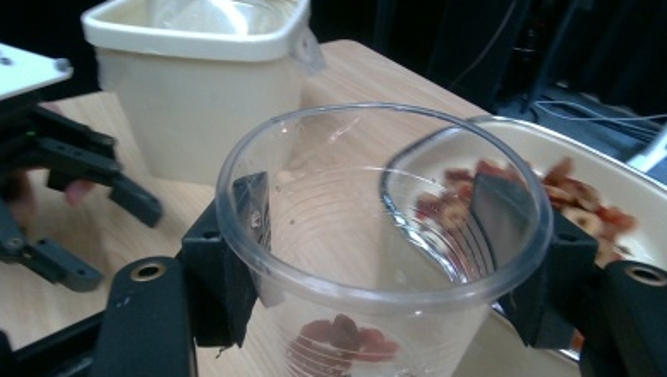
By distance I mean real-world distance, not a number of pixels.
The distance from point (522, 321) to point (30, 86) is 25.3 centimeters.
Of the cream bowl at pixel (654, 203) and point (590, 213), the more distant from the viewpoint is the cream bowl at pixel (654, 203).
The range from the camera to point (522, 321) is 8.0 centimeters.
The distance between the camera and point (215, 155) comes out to 33.7 centimeters.
